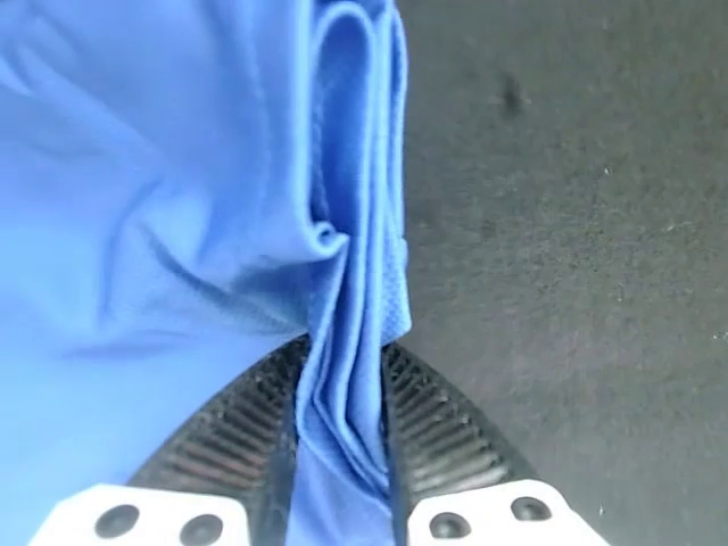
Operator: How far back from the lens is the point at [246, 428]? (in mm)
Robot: 96
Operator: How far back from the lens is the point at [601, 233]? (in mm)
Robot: 160
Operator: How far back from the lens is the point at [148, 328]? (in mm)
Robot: 137
